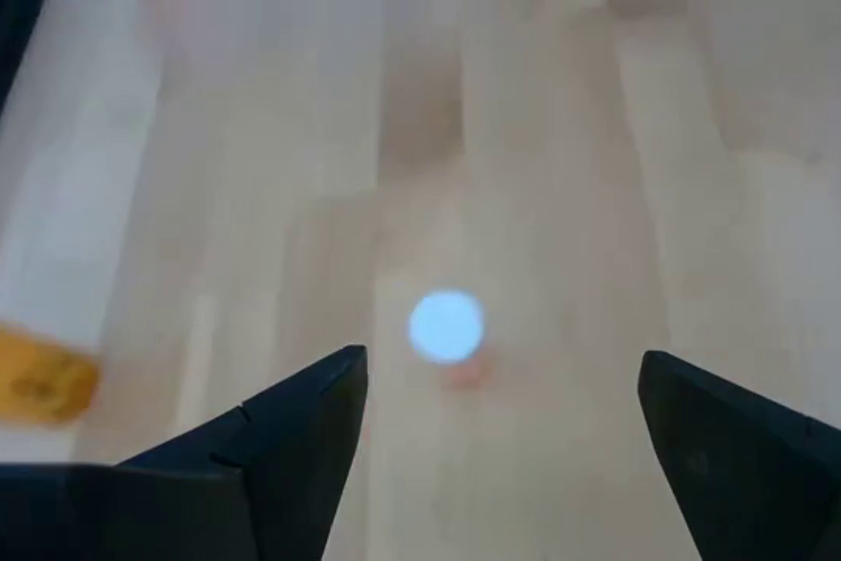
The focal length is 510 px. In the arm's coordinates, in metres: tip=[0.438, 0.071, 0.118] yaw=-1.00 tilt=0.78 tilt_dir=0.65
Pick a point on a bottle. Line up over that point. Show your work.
Bottle: pixel (27, 381)
Where the gripper would land: (505, 444)
Offset right in the picture ≈ -0.200 m
Offset up in the picture ≈ 0.022 m
Picture right, in the arm's axes = (cos(yaw), sin(yaw)) = (cos(-1.00), sin(-1.00)) = (0.540, -0.841)
Picture up, in the arm's axes = (-sin(yaw), cos(yaw)) = (0.841, 0.540)
Move = offset right · picture right + offset up · picture up = -0.200 · (0.540, -0.841) + 0.022 · (0.841, 0.540) = (-0.089, 0.180) m
Target = tip + move = (0.438, 0.071) + (-0.089, 0.180) = (0.349, 0.251) m
Length of the move = √((-0.089)² + 0.180²) = 0.201 m
Lined up before moving (within 0.02 m)? 0.201 ≥ 0.02, so no
